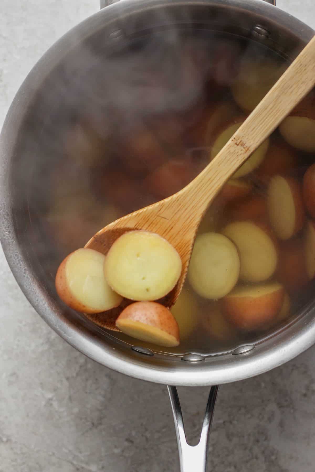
I'd like the distance from the camera to the potato with red skin near x=85, y=283. Round it. -> ~15 inches
Tell me if the potato with red skin near x=85, y=283 is wider than 3 inches. -> no
